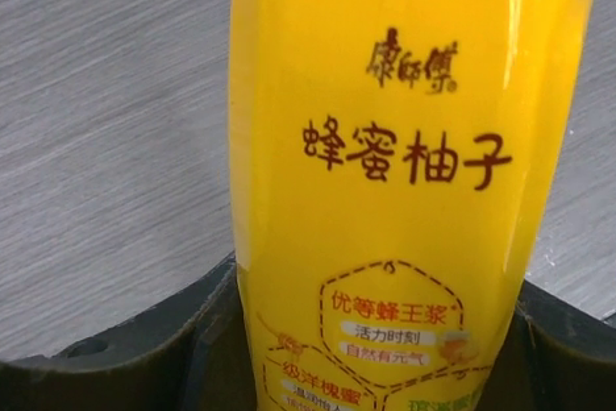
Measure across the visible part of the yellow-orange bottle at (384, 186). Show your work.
Physical size ~ 5.1 cm
Edges: (232, 182), (546, 191)
Size in the image = sqrt((546 - 232)**2 + (191 - 182)**2) = 314 px
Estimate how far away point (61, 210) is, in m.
0.274
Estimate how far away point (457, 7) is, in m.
0.067
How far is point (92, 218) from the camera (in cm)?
27.6
